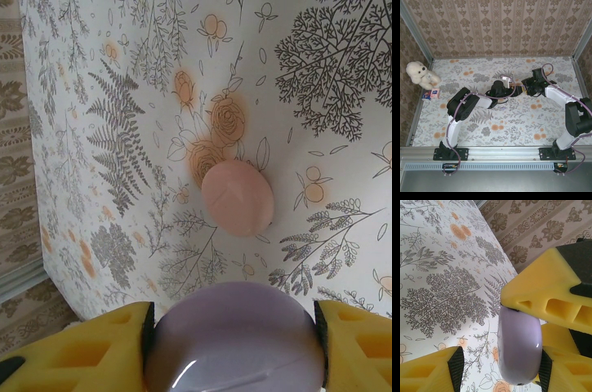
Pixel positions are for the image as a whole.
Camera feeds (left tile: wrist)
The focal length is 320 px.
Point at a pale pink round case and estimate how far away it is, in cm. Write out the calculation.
Pixel: (239, 197)
Endpoints: (219, 164), (259, 234)
Size in pixels = √((259 - 219)² + (234 - 164)²) = 81 px
Physical size ≈ 4.8 cm
Depth = focal length × physical size / size in pixels = 320 × 4.8 / 81 = 19.0 cm
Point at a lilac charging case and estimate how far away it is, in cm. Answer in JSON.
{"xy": [234, 339], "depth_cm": 7.4}
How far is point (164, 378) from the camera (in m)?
0.08
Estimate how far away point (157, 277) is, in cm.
34.1
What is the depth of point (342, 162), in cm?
15.4
